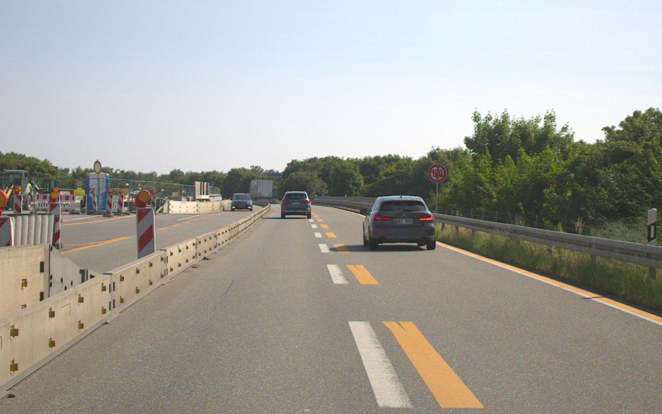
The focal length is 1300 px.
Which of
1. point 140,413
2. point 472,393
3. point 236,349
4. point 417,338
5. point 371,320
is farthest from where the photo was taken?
point 371,320

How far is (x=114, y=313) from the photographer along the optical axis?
14.3 meters

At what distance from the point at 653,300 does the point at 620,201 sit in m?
19.6

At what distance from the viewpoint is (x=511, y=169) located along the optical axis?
65464 millimetres

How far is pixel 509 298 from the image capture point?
18.8 meters

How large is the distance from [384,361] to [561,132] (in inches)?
2310

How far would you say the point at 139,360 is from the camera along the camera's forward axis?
11.7m

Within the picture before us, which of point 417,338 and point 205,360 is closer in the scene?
point 205,360

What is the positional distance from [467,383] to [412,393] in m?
0.75

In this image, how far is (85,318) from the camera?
41.0 ft

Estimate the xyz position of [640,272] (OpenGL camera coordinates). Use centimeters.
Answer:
(482, -102, -2026)

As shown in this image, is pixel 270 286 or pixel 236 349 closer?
pixel 236 349

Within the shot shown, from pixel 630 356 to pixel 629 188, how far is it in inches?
1012

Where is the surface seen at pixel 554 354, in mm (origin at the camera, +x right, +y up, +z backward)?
(2140, -1409, -12465)

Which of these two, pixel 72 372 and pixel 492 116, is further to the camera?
pixel 492 116

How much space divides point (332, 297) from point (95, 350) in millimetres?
6497

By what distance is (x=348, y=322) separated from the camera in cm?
1516

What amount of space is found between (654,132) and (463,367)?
1235 inches

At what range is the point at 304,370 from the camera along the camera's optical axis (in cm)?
1110

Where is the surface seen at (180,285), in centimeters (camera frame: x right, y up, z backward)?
(-239, -123, -2051)

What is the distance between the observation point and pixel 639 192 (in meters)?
36.3

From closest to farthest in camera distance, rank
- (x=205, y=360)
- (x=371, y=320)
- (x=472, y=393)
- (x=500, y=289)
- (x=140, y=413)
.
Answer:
(x=140, y=413)
(x=472, y=393)
(x=205, y=360)
(x=371, y=320)
(x=500, y=289)

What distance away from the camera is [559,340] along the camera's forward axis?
44.6 feet
